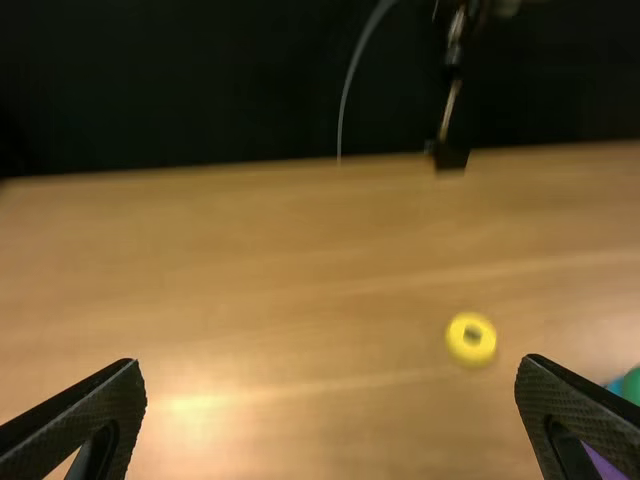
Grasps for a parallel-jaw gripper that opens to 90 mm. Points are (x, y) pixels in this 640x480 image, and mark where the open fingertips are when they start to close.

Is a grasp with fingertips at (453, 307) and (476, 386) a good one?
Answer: Yes

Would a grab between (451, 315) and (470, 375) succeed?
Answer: Yes

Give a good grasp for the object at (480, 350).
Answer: [[436, 326], [502, 364]]

